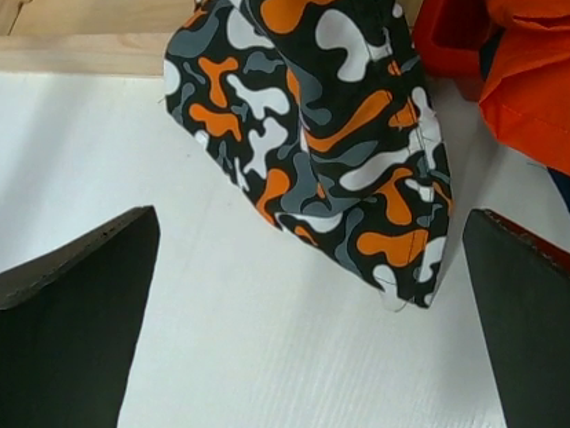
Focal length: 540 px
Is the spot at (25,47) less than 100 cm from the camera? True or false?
true
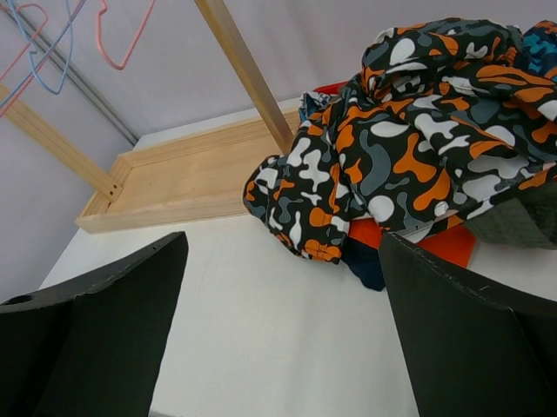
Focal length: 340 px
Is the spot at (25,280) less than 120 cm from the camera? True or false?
true
